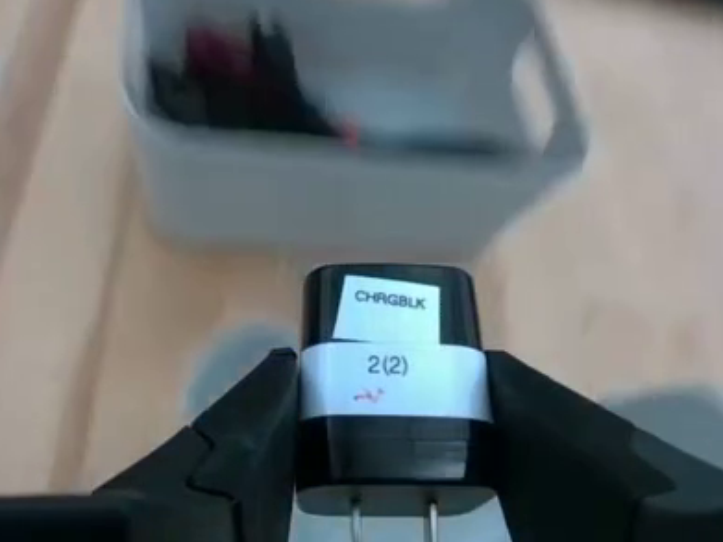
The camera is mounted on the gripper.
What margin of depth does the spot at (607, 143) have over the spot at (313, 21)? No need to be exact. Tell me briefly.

The spot at (607, 143) sits 8 cm further back.

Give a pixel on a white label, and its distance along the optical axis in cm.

(394, 372), 10 cm

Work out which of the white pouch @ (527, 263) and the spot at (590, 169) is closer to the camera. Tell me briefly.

This image doesn't seem to have a white pouch in it.

